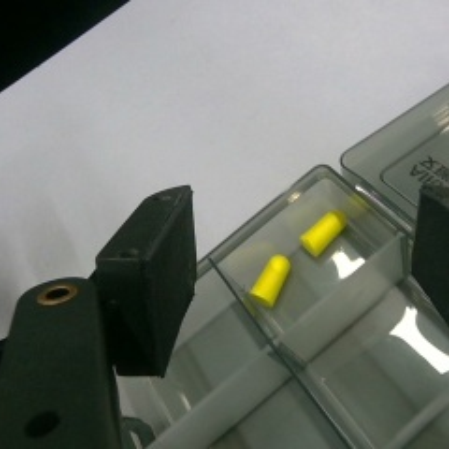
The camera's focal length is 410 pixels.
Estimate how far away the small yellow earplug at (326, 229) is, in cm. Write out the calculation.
Physical span ≈ 2.5 cm
Edge pixels: (306, 250), (342, 214)
Span in the image = √((342 - 306)² + (250 - 214)²) = 51 px
Distance = focal length × physical span / span in the image = 410 × 2.5 / 51 = 20.1 cm
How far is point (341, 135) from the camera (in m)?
0.238
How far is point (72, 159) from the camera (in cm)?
30.0
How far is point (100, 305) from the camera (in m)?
0.068
